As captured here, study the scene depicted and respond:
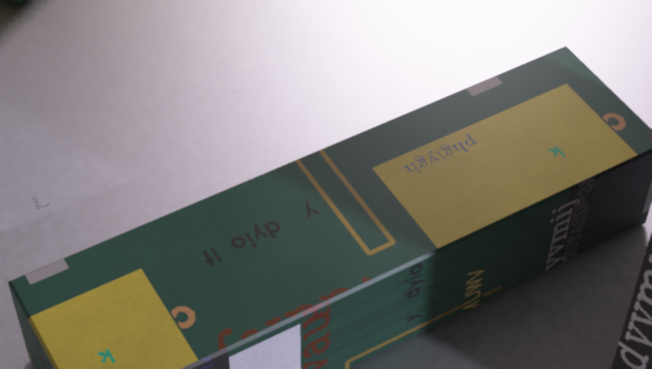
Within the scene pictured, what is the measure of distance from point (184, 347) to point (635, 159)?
134 millimetres

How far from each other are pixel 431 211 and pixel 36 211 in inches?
4.79

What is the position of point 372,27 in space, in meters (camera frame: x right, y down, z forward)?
(0.016, -0.053, 0.450)

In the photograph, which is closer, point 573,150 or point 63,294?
point 63,294

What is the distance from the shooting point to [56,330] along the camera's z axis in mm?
325

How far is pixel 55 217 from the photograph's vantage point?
15.52 inches

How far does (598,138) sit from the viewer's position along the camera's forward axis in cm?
36.9

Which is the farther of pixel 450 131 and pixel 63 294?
pixel 450 131

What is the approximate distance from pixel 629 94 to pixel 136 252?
177 mm

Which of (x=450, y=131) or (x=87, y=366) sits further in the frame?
(x=450, y=131)

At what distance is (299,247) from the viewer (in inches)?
13.49

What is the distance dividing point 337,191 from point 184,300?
0.171ft

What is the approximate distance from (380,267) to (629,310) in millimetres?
62

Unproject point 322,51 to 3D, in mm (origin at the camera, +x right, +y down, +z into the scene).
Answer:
(-1, -44, 442)

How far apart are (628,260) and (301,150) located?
0.341 ft

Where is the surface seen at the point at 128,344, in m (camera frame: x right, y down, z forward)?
(-0.047, 0.039, 0.322)

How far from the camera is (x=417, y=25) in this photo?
0.45 m

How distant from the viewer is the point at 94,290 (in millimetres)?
333

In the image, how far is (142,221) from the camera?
39.3cm

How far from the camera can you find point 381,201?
353 mm

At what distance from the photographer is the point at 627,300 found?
375mm
